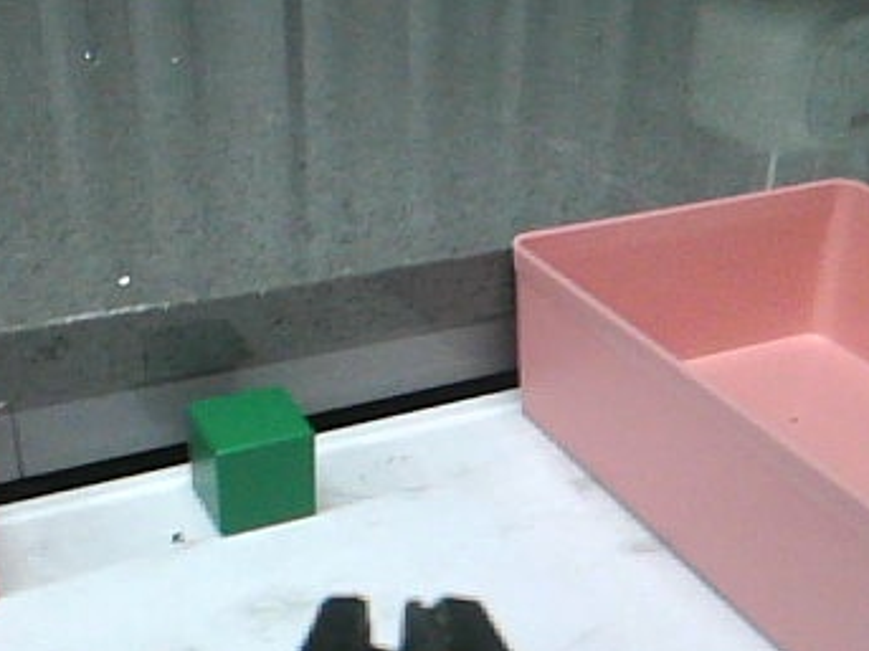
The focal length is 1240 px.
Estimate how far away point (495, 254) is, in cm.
65.1
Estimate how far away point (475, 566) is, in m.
0.570
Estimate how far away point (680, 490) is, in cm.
55.6
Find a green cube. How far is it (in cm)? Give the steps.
Pixel: (252, 449)
Endpoints: (241, 392), (265, 522)
Size in pixels = √((265 − 241)² + (522 − 392)²) = 132 px
True size ≈ 6.3 cm
Distance = focal length × true size ÷ size in pixels = 1240 × 6.3 ÷ 132 = 59.2 cm
